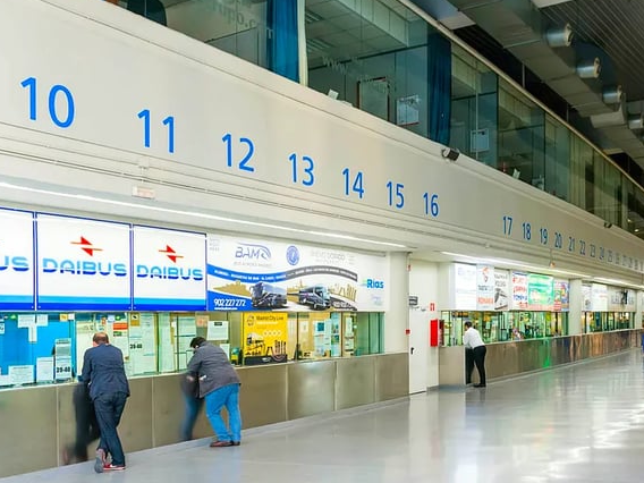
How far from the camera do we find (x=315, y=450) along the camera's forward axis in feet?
28.2

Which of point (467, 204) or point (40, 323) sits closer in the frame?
point (40, 323)

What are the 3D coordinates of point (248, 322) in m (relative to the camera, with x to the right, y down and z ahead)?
(-0.98, 1.09, 10.20)

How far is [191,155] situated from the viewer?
822cm

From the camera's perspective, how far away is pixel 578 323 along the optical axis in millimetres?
23383

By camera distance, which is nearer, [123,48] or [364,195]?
[123,48]

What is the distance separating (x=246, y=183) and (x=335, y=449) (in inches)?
128

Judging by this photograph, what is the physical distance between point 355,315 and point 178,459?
4.85 meters

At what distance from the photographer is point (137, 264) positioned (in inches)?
341

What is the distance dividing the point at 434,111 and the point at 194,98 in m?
6.29

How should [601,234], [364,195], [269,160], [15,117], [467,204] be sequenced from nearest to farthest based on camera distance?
[15,117]
[269,160]
[364,195]
[467,204]
[601,234]

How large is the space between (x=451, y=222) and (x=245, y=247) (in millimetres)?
5065

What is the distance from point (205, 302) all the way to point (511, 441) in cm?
410

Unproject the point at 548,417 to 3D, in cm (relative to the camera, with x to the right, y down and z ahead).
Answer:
(330, 257, 1090)

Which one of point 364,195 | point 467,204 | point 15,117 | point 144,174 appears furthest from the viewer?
point 467,204

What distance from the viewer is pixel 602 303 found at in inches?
1043

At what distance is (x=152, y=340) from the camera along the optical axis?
29.3 ft

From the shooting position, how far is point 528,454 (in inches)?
320

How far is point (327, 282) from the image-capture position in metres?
11.5

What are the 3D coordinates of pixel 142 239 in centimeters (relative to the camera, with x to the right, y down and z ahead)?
(-208, -2, 877)

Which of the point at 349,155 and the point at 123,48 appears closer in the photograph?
the point at 123,48

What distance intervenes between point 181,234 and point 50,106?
2864mm

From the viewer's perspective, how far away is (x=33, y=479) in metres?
7.20
